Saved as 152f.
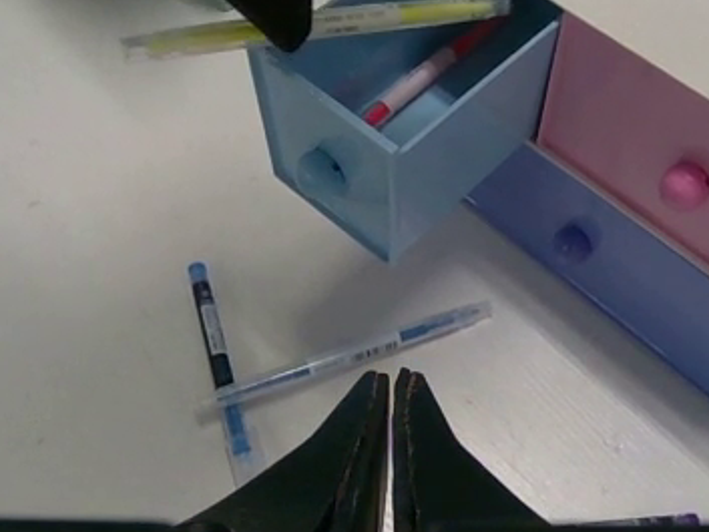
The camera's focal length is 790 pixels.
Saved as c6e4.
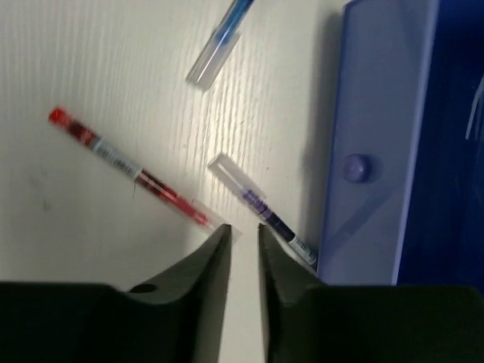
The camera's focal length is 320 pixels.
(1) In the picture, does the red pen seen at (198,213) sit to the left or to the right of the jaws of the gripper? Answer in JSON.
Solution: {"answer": "left"}
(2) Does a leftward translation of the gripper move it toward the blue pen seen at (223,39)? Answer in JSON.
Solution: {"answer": true}
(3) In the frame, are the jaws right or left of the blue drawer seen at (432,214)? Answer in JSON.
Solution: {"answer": "left"}
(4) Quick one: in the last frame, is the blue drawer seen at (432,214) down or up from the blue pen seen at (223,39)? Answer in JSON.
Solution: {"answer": "down"}
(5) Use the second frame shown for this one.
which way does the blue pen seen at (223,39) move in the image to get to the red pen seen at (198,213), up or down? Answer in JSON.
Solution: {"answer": "down"}
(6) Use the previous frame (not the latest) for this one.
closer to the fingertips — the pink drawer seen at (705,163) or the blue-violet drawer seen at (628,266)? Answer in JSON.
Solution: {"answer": "pink drawer"}
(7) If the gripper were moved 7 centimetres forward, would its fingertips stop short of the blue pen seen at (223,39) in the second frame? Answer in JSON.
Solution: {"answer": true}
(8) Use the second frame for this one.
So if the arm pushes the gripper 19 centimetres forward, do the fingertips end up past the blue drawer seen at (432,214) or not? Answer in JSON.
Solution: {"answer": true}
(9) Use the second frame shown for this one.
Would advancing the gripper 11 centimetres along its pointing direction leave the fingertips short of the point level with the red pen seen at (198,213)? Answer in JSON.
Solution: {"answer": false}
